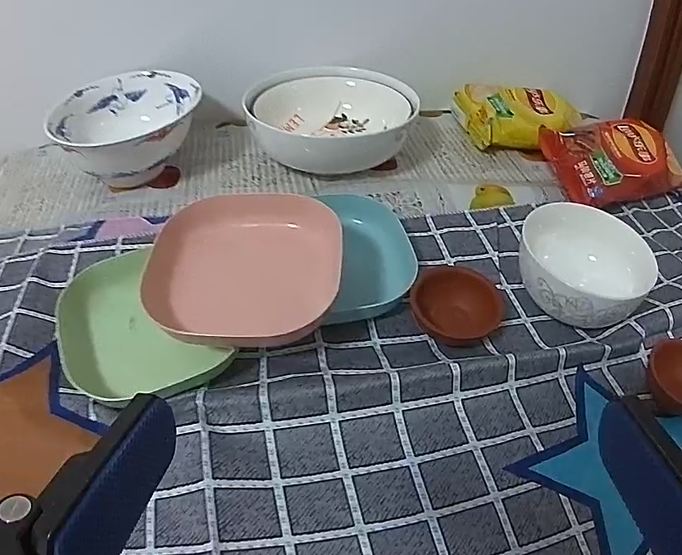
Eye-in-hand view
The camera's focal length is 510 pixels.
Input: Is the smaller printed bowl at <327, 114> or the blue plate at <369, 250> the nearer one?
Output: The blue plate is closest.
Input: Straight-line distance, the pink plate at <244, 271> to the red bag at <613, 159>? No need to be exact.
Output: My estimate is 42 cm.
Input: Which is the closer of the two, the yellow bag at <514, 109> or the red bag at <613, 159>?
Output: The red bag, it seems.
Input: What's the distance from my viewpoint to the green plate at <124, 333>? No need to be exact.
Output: Roughly 38 cm.
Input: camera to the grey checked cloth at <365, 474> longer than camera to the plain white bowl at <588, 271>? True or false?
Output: false
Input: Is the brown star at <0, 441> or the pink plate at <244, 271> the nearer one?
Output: The brown star is closer to the camera.
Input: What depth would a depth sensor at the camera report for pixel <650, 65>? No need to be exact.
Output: 66 cm or so.
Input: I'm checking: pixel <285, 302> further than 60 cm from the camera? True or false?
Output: false
